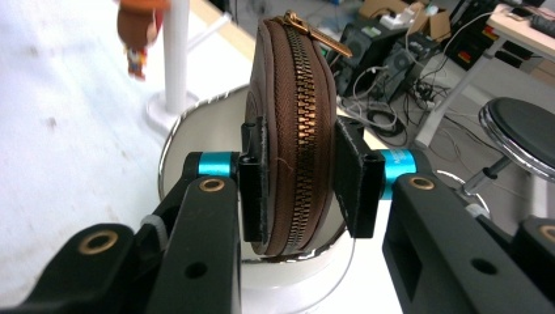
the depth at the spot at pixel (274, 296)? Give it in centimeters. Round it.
Approx. 20 cm.
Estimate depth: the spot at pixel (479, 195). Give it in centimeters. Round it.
Approx. 135 cm.
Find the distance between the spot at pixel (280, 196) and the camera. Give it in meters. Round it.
Approx. 0.11 m.
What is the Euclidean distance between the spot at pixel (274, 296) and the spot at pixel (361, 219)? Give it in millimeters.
Approx. 140 mm.
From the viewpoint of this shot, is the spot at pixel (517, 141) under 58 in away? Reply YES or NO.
YES.
